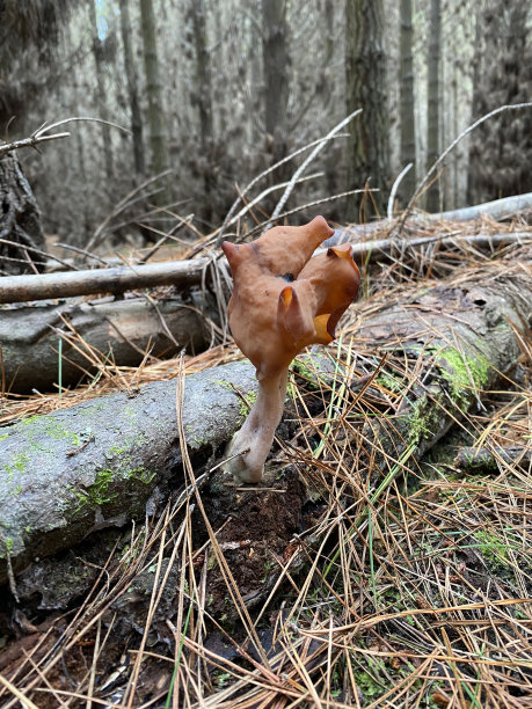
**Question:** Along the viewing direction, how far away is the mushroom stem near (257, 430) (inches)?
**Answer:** 10.7 inches

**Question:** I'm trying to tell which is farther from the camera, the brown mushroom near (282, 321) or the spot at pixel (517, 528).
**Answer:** the spot at pixel (517, 528)

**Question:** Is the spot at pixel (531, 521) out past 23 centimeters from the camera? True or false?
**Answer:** true

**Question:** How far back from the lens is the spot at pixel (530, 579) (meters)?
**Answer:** 0.265 meters

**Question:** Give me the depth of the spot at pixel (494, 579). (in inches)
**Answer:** 10.5 inches

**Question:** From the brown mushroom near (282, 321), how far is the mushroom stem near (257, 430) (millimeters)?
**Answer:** 58 millimeters

